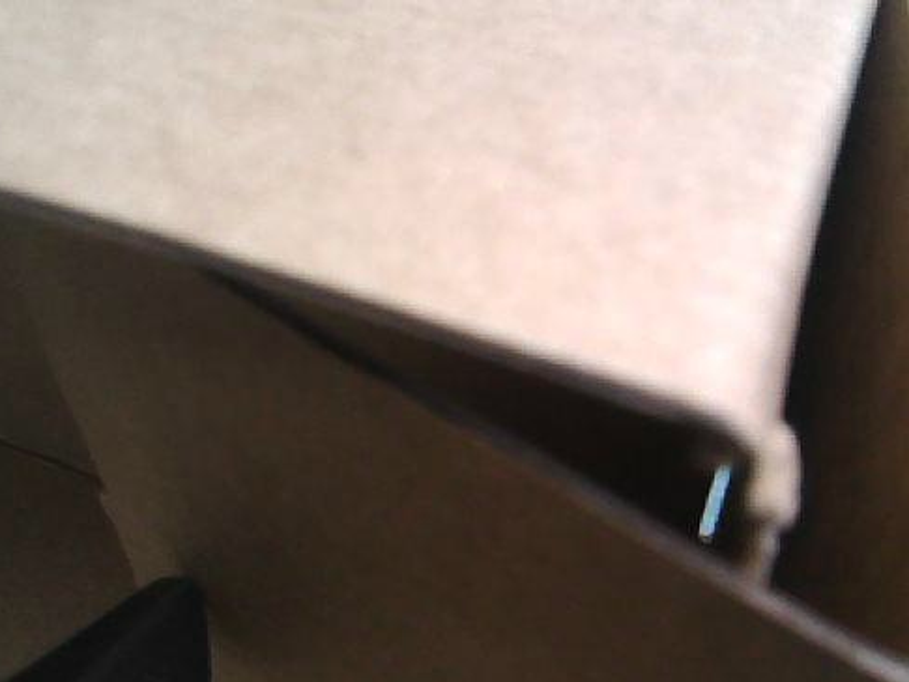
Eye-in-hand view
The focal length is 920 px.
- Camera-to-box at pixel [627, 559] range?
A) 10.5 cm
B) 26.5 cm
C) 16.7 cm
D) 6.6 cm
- D) 6.6 cm
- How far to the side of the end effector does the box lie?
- right: 0.9 cm
